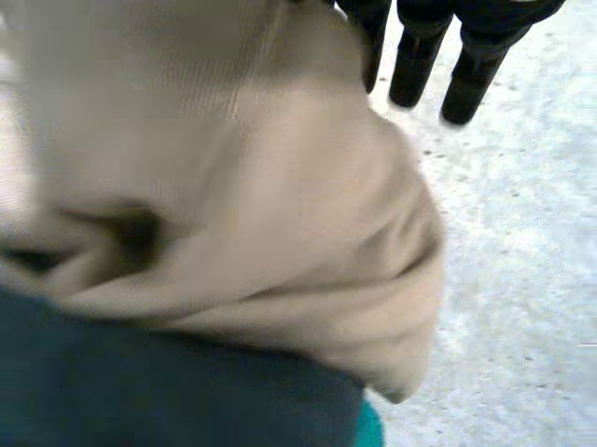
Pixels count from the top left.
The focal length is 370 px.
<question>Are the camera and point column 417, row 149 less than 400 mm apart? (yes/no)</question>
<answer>No</answer>
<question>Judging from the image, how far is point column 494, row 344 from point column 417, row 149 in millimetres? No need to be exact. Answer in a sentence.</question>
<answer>It comes to 294 mm.</answer>
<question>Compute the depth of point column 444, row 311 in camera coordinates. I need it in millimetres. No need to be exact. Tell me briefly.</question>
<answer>512 mm.</answer>
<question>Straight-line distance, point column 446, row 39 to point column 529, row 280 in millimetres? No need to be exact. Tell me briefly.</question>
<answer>377 mm</answer>
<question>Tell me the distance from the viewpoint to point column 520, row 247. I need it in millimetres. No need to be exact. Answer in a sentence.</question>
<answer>The camera is 513 mm from point column 520, row 247.</answer>
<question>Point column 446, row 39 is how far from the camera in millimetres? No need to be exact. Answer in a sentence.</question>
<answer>The camera is 557 mm from point column 446, row 39.</answer>
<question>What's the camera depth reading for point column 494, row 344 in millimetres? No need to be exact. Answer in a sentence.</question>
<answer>The camera is 502 mm from point column 494, row 344.</answer>
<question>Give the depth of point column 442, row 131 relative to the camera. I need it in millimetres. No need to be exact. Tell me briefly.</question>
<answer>Depth: 541 mm.</answer>
